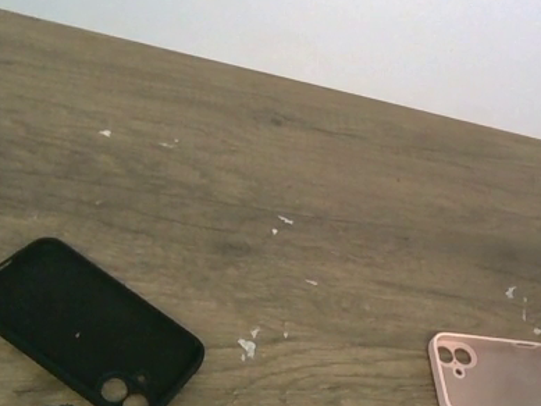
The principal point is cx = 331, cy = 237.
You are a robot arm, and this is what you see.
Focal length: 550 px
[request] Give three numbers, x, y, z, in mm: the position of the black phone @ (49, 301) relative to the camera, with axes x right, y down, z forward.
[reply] -193, 44, 371
